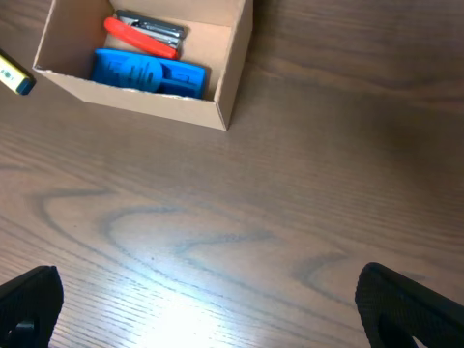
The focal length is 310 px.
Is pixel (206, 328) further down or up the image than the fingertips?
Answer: down
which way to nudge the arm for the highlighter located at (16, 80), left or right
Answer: left
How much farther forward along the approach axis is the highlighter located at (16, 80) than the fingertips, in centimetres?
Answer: 34.7
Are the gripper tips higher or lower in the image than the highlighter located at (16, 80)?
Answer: lower
